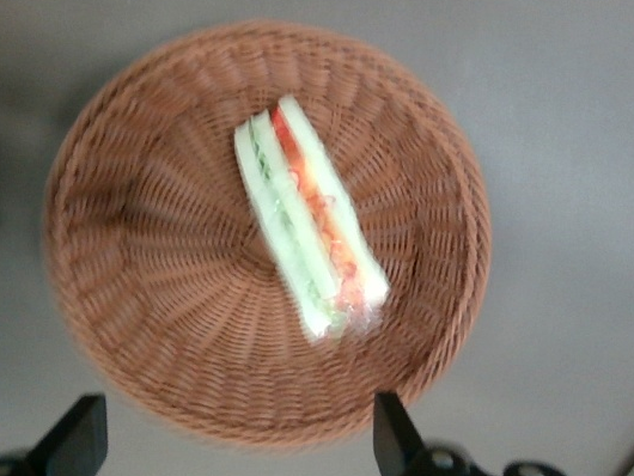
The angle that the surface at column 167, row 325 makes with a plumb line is 63 degrees.
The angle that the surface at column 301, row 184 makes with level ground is 43 degrees.
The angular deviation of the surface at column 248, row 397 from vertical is 42 degrees.
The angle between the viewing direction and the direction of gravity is 15 degrees.
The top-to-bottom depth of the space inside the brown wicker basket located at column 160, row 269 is 2 in.
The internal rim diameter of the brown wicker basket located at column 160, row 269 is 11 in.
